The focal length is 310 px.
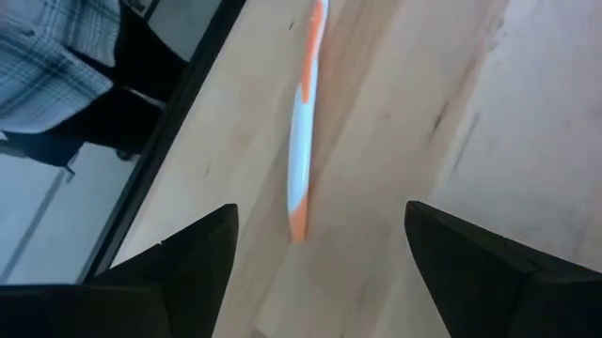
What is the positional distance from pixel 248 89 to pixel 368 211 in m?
0.092

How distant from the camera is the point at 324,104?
0.471ft

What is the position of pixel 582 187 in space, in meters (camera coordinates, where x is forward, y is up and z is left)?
(0.096, -0.007, -0.090)

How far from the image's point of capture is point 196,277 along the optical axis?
7.3cm

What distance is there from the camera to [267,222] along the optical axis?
5.44 inches

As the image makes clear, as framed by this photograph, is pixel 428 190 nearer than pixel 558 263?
No

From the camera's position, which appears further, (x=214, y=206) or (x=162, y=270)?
(x=214, y=206)

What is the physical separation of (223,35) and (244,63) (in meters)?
0.030

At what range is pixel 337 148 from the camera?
0.442ft

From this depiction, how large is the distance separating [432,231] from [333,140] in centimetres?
5.8

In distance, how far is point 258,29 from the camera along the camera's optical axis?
0.176 metres

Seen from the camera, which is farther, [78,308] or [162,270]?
[162,270]

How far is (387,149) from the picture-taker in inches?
4.93

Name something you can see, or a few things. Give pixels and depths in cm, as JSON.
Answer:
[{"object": "orange-white toothbrush", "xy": [303, 141], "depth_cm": 13.2}]

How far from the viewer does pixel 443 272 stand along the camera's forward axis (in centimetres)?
8.9

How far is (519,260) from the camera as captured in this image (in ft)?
0.218

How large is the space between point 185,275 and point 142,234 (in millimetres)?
119

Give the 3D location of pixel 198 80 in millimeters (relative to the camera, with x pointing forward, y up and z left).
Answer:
(185, 52, 61)
